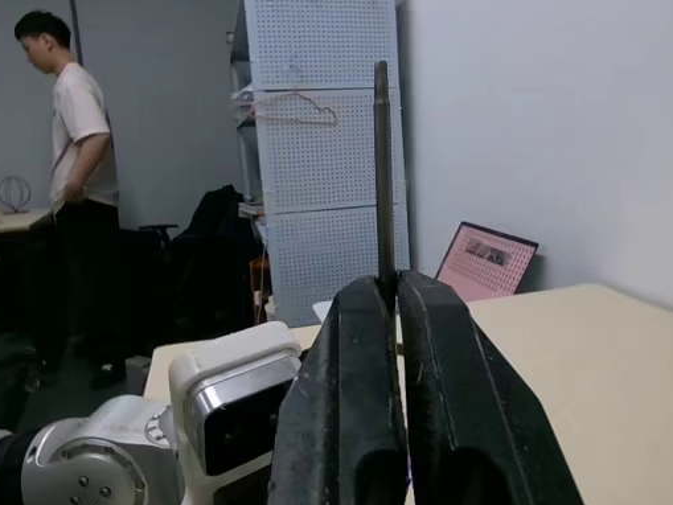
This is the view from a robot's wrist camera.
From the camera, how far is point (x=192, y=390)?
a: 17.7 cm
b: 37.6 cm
a
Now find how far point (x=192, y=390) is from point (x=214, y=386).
0.8 cm
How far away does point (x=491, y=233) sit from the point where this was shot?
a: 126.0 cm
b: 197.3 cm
a
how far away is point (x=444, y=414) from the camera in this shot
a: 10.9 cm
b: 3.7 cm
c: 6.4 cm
c
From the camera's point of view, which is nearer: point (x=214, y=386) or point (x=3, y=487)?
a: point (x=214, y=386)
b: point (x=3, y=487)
a
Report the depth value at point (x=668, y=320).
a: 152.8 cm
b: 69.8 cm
b
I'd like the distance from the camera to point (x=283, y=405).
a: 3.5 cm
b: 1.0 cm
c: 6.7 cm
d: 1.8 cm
c
